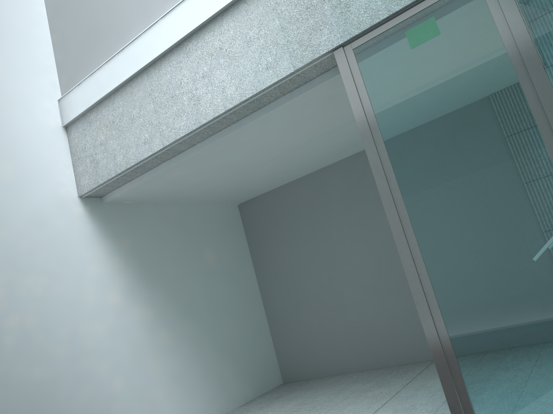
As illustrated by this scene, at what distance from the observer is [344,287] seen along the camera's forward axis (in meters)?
4.70

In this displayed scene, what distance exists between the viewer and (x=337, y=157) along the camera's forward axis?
4.63 meters

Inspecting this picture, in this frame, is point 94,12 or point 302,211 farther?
point 302,211

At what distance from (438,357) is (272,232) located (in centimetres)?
311

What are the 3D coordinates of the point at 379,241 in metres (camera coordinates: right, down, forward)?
(0.97, 0.48, 4.51)

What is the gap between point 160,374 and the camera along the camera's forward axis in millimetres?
3912

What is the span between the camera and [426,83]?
7.59ft

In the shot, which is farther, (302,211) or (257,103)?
(302,211)

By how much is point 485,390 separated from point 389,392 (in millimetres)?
1491

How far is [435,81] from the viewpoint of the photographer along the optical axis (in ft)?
7.51

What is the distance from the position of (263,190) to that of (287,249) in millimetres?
691

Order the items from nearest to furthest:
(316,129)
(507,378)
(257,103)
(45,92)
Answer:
1. (507,378)
2. (257,103)
3. (316,129)
4. (45,92)

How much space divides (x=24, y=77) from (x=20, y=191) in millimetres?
998

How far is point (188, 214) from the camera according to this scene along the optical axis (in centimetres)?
480

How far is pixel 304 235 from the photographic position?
16.3ft

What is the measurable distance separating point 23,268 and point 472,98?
304cm

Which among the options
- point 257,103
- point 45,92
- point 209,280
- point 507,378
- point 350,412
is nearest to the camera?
point 507,378

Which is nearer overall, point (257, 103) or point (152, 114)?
point (257, 103)

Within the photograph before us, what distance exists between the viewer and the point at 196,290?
4548 millimetres

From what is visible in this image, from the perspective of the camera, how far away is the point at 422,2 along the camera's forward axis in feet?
7.66

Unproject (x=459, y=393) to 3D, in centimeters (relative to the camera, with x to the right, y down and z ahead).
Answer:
(83, 92, 218)

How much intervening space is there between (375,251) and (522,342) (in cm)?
249

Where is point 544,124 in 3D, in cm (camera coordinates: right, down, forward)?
(113, -28, 202)
